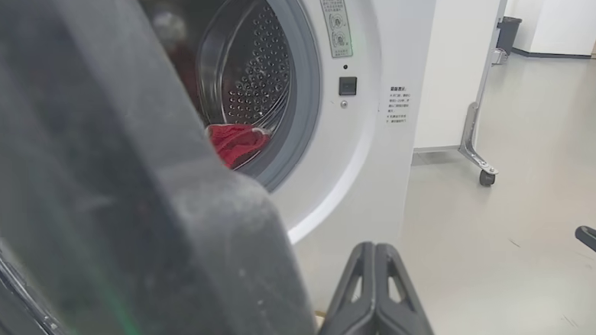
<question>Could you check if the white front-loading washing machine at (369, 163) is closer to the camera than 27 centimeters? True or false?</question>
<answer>false</answer>
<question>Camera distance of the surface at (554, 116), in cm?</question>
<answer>Depth: 168.1 centimeters.</answer>
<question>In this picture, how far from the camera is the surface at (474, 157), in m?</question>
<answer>Estimated at 1.158 meters.</answer>
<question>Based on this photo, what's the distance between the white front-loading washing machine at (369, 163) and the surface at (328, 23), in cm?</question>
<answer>Close to 16.7 centimeters.</answer>
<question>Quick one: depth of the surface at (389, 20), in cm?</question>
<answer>The surface at (389, 20) sits about 37.6 centimeters away.</answer>
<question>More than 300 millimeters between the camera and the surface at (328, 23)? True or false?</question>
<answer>true</answer>
